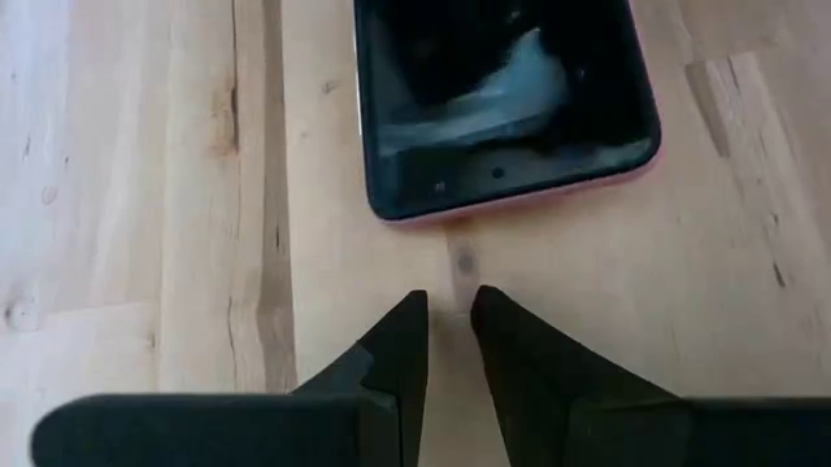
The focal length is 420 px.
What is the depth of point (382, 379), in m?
0.061
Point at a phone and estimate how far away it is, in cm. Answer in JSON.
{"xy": [509, 112], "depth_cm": 10.6}
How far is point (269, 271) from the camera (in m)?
0.123
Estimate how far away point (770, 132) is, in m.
0.105
